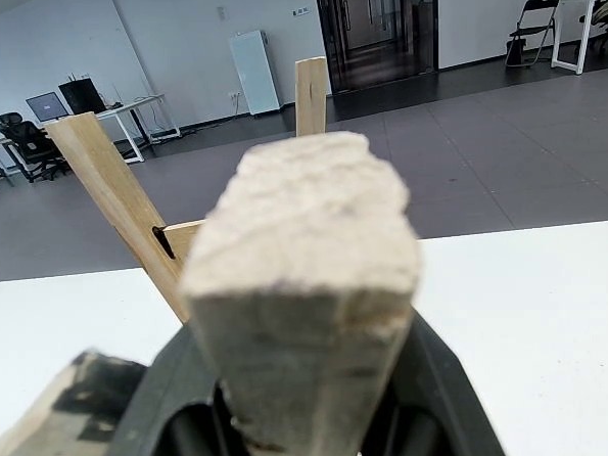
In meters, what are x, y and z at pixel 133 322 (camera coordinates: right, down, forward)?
(-0.198, 0.110, 0.360)

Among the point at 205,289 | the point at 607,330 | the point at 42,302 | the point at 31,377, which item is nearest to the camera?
the point at 205,289

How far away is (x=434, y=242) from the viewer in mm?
353

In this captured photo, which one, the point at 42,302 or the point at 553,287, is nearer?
the point at 553,287

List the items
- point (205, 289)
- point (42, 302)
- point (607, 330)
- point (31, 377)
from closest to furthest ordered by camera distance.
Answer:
point (205, 289)
point (607, 330)
point (31, 377)
point (42, 302)

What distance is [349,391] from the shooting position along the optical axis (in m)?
0.059

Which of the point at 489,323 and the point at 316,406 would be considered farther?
the point at 489,323

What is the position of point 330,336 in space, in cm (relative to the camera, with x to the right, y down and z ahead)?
(0.5, 1.9, 5.3)

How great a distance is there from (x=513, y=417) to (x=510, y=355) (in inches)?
1.88

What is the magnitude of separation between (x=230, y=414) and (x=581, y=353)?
27.0 centimetres

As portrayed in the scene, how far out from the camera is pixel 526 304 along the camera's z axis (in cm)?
25.9

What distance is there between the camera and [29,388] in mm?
313

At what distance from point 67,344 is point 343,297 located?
1.417 feet

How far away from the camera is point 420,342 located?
0.066 metres

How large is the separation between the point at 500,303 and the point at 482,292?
0.017m

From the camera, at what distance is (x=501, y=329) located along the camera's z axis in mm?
246

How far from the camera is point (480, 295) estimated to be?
277mm

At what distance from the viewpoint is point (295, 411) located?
0.061 metres

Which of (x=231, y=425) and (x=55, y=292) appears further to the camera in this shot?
(x=55, y=292)

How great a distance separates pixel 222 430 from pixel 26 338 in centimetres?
47.0

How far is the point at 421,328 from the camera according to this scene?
0.224ft

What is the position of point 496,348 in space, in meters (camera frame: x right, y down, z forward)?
(0.150, 0.093, 0.234)
